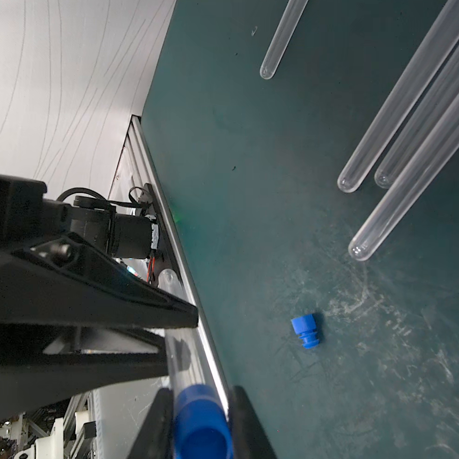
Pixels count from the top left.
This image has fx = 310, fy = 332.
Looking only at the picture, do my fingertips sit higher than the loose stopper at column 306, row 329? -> No.
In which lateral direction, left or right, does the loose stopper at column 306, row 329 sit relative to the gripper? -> Right.
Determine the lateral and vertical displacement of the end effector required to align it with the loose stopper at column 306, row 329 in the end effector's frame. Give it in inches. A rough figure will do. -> Right 3 inches, down 3 inches.
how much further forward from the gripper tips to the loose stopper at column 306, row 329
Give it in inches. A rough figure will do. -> 4 inches.
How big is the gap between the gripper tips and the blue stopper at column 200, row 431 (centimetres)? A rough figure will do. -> 2 centimetres.
